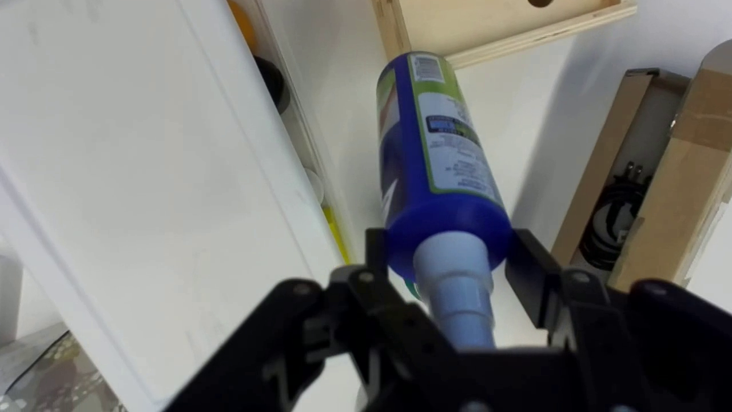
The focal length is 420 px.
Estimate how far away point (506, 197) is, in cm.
43.9
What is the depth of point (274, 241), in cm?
30.1
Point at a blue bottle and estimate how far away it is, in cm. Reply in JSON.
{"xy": [446, 218], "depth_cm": 15.5}
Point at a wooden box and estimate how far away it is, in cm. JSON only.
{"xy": [471, 30], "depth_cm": 26.7}
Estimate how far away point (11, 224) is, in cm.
28.7
